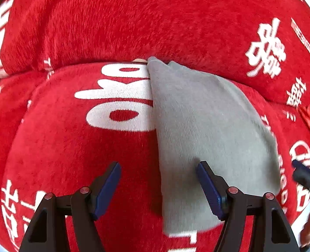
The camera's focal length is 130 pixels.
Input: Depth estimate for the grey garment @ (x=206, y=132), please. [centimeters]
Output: 14.6 cm
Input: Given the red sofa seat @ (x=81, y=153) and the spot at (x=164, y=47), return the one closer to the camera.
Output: The red sofa seat @ (x=81, y=153)
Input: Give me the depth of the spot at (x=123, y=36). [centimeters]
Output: 21.5 cm
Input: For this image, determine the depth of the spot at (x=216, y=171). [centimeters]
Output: 12.4 cm
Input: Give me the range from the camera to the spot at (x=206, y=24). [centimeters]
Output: 19.4 cm
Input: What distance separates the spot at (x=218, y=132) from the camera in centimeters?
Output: 14.8 cm
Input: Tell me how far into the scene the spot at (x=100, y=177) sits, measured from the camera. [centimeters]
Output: 8.8 cm
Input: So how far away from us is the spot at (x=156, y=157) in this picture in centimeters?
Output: 17.8 cm
